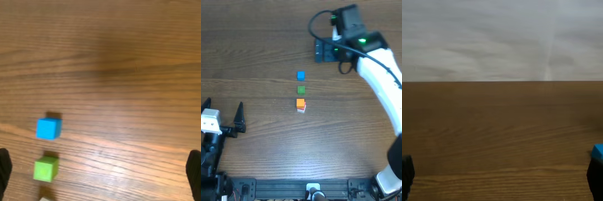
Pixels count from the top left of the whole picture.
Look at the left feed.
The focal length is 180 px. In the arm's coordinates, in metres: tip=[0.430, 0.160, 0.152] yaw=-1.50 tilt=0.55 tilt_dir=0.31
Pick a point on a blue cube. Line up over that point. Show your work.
Blue cube: pixel (48, 128)
Spot straight below the gripper: (115, 127)
Error right in the image ≈ -0.092 m
Error up in the image ≈ -0.002 m
Image right, in the arm's axes = (cos(yaw), sin(yaw)) = (cos(-1.50), sin(-1.50)) = (0.071, -0.997)
Image up, in the arm's axes = (-sin(yaw), cos(yaw)) = (0.997, 0.071)
Move = error right · image right + error up · image up = -0.092 · (0.071, -0.997) + (-0.002) · (0.997, 0.071) = (-0.009, 0.092) m
New position = tip + move = (0.430, 0.160) + (-0.009, 0.092) = (0.421, 0.252) m
Length of the move = √((-0.009)² + 0.092²) = 0.092 m
Lined up to begin with (within 0.02 m)? 0.092 ≥ 0.02, so no
